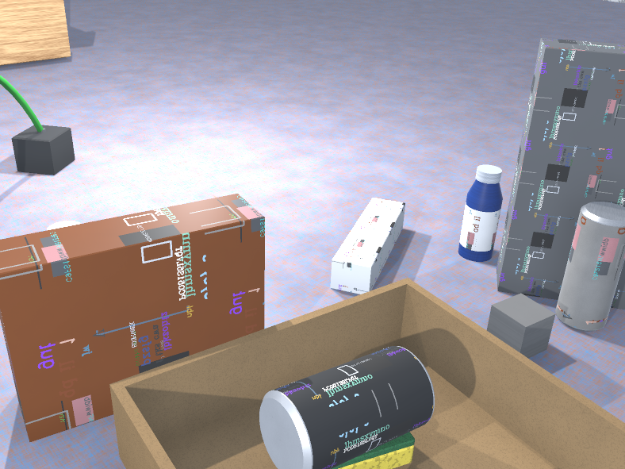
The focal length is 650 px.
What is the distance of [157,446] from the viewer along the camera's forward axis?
441 mm

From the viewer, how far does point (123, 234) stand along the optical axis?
0.525 m

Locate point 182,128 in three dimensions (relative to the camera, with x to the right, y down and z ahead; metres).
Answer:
(-0.248, -0.202, 1.252)

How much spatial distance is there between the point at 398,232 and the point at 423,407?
412 millimetres

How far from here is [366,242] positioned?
78.7 cm

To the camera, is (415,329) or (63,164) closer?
(415,329)

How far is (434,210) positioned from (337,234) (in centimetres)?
17.0

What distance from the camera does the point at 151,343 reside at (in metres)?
0.558

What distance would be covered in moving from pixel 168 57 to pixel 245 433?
142.1 cm

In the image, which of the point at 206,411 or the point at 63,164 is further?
the point at 63,164

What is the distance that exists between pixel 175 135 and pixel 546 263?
738mm

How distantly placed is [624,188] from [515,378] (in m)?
0.270

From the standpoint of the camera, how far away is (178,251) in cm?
53.4

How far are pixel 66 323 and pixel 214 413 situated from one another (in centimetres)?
14.5

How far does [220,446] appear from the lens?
53.9cm

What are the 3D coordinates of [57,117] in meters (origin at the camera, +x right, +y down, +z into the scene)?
(-0.502, -0.231, 1.288)

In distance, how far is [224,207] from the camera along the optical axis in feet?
1.891

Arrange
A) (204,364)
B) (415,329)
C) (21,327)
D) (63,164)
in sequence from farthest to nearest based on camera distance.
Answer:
(63,164), (415,329), (204,364), (21,327)

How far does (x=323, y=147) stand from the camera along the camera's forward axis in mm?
1191

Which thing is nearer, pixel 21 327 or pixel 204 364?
pixel 21 327

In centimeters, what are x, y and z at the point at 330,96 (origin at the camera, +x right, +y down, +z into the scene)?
(4.1, -31.5, 149.1)

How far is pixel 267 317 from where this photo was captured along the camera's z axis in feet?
2.328

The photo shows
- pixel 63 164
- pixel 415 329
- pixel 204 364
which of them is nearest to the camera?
pixel 204 364
